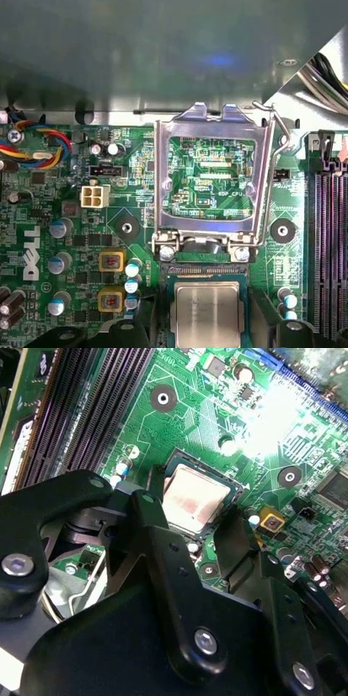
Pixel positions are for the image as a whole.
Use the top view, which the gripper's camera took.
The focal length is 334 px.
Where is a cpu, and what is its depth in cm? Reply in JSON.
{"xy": [206, 317], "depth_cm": 15.4}
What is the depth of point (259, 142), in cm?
13.8
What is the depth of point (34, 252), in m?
0.16
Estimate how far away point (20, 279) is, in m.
0.16
